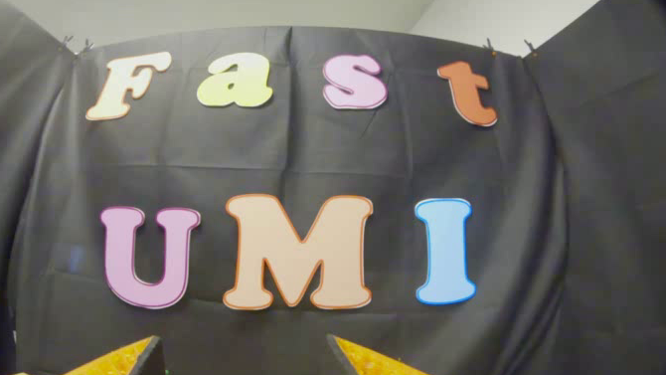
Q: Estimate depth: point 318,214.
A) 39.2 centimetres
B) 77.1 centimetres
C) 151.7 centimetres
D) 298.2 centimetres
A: B
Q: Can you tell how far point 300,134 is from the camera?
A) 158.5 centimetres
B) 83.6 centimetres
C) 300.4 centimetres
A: B
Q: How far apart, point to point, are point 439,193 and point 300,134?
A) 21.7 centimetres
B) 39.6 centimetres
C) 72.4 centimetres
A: B
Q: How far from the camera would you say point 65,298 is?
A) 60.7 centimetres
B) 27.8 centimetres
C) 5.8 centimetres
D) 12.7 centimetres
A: A
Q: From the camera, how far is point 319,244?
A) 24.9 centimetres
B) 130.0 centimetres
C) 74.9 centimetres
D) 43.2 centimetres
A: C
